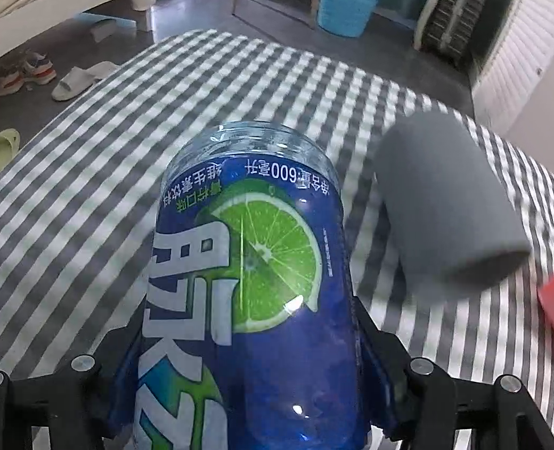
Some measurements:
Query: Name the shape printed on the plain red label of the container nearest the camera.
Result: The label on the nearest container is actually blue rather than red, and it has a green round shape with white markings on it.
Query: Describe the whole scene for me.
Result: A container with a blue label and a green round design is close to the camera, with dark gripper parts on either side of it. Behind it is a surface with a black and white pattern, where a grey cup lies to the right. Some footwear can be seen on the floor in the top left, and part of a light blue object is at the top.
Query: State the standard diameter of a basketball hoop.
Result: 18 inches, or about 46 cm
Query: What is the distance between the grey cup @ (450, 209) and the checked tablecloth @ (50, 218), measured point to point? Round it. Use a full sentence.
Result: The grey cup @ (450, 209) and the checked tablecloth @ (50, 218) are 21 centimeters apart.
Query: distance from camera to the surface at (295, 446)? Round it. Use a full sentence.
Result: By my estimate, the surface at (295, 446) is 6 centimeters from the camera.
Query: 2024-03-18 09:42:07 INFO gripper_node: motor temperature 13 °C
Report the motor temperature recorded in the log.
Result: The log records a motor temperature of 13 °C.
Query: camera to the surface at (328, 254) distance pls
Round it. Use a full sentence.
Result: Seen from the camera, the surface at (328, 254) lies at a depth of 9 centimeters.
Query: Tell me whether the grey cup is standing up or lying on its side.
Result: The grey cup is lying on its side.
